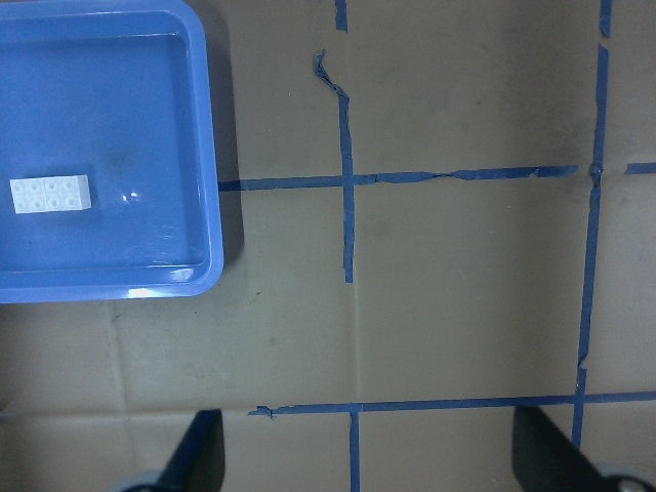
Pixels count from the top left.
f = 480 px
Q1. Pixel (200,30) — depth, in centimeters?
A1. 40.4 centimeters.

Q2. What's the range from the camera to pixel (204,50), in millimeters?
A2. 408 millimeters.

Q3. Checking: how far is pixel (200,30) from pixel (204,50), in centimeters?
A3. 1.6 centimeters.

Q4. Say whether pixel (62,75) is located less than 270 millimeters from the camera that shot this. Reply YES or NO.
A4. NO.

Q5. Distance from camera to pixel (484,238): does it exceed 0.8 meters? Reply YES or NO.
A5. NO.

